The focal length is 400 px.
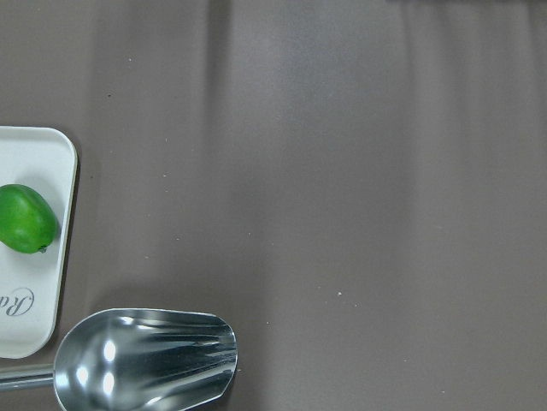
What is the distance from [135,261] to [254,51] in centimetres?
24.1

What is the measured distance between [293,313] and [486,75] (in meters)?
0.295

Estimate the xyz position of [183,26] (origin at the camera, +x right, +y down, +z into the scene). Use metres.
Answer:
(-0.096, -0.186, 0.414)

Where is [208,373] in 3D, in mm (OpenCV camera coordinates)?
(-59, 150, 350)

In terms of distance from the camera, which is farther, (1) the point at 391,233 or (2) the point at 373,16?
(2) the point at 373,16

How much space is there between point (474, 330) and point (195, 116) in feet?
1.085

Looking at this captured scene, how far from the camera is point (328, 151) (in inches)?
15.11

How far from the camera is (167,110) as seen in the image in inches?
15.81

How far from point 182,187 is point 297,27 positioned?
20.1 cm

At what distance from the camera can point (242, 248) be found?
0.376 m

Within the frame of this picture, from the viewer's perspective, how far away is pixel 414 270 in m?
0.362

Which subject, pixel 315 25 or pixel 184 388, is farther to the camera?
pixel 315 25

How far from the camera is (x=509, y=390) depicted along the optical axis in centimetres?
34.2

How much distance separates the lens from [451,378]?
34.7 centimetres

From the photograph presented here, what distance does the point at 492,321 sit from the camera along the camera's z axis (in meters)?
0.351

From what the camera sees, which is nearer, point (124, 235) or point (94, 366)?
point (94, 366)

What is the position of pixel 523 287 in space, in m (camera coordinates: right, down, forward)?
(0.223, 0.074, 0.353)

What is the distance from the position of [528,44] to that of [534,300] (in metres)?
0.244

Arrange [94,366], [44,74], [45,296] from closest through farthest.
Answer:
1. [94,366]
2. [45,296]
3. [44,74]

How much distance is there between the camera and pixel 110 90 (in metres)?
0.409

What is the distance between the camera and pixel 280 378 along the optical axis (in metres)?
0.357

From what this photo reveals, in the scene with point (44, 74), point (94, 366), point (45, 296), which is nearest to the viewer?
point (94, 366)

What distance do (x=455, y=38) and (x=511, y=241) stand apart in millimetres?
203
